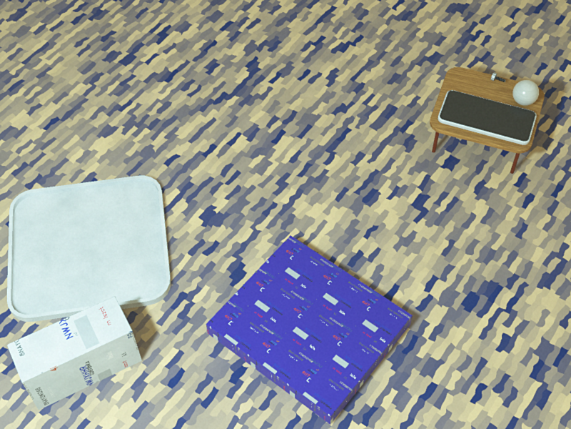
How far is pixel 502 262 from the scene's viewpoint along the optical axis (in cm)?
140.5

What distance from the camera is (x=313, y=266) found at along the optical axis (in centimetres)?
136.6

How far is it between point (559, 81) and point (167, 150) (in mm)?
732

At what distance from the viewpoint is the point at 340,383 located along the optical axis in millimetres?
1252

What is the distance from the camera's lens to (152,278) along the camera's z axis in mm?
1389

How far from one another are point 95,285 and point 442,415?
56.4 cm

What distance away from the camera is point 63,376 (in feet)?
4.041

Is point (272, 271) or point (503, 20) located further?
point (503, 20)

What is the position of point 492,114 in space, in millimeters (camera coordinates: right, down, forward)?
(347, -167, 1474)

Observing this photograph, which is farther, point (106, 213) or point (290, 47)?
point (290, 47)

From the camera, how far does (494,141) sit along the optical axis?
4.760 feet

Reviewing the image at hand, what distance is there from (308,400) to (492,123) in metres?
0.562

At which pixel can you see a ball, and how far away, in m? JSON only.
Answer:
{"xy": [525, 92], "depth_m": 1.464}

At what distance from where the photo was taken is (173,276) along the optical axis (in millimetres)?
1395

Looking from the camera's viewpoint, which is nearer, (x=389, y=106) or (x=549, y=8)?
(x=389, y=106)

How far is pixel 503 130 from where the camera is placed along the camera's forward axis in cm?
145.4

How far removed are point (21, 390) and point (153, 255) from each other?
11.35 inches

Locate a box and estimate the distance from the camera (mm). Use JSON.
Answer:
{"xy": [309, 327], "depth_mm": 1304}

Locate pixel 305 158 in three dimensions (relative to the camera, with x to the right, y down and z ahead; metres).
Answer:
(0.034, -0.097, 1.530)
